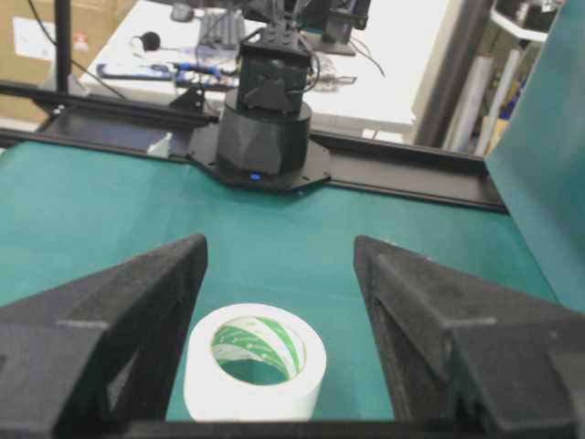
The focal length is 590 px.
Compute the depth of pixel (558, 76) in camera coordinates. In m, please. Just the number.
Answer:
0.789
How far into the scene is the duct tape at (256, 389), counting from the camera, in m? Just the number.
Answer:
0.411
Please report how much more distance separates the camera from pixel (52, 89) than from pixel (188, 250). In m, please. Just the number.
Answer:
0.796
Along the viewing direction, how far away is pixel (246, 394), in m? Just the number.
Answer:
0.407
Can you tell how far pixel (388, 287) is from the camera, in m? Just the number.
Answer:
0.121
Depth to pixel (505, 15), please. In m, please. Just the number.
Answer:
2.484
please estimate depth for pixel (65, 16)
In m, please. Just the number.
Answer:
0.857
